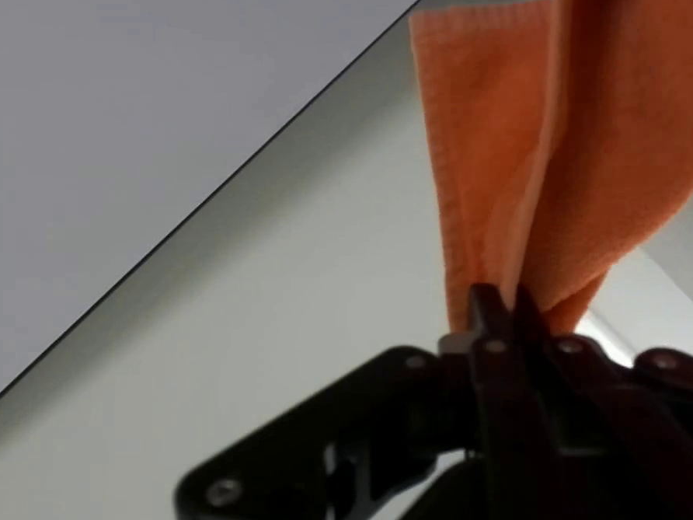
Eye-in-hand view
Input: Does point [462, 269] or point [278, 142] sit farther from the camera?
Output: point [278, 142]
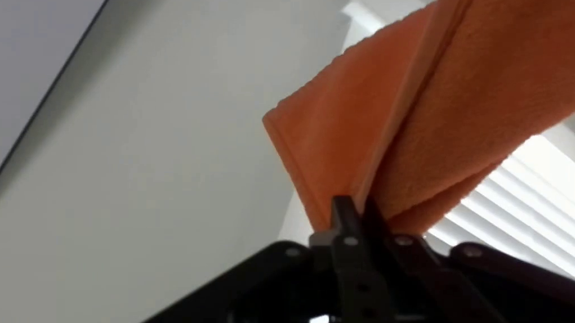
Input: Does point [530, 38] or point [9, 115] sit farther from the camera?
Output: point [9, 115]
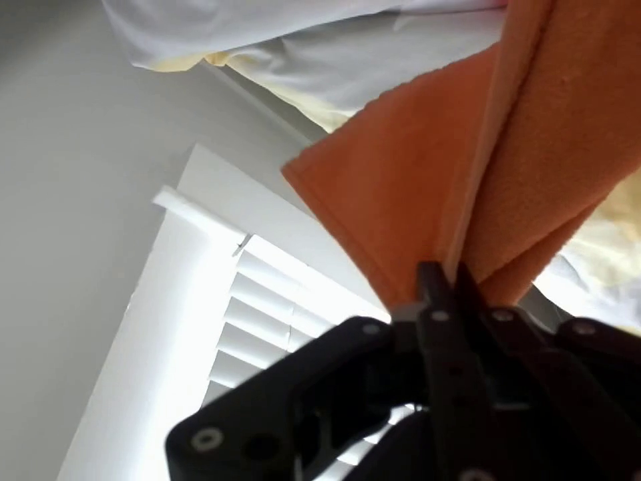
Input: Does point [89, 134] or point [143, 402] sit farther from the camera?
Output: point [89, 134]
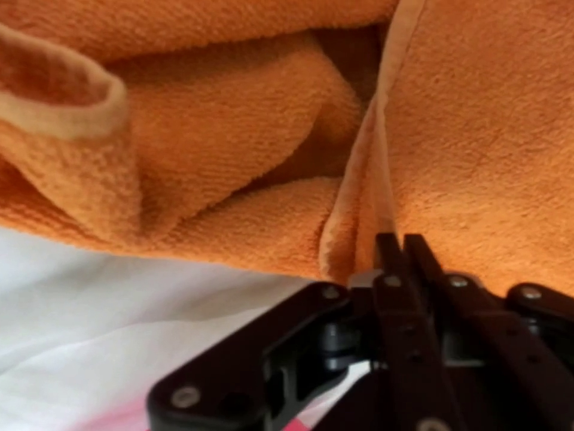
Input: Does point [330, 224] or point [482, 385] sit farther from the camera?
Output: point [330, 224]
